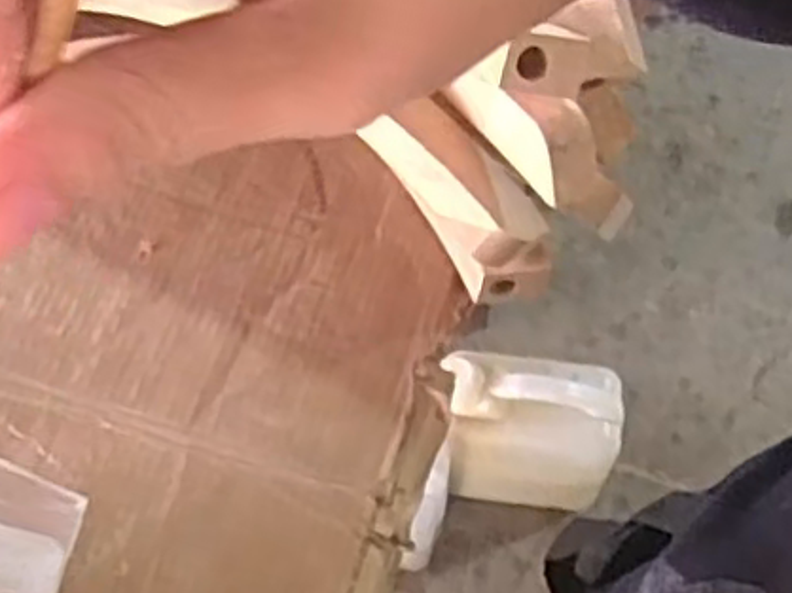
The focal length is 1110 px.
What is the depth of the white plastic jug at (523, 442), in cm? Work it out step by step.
Endpoints: (449, 432), (623, 432)
True span: about 20.4 cm
Span in pixels = 623 - 449 = 174 px
Distance = focal length * true span / span in pixels = 1110 * 20.4 / 174 = 130.1 cm
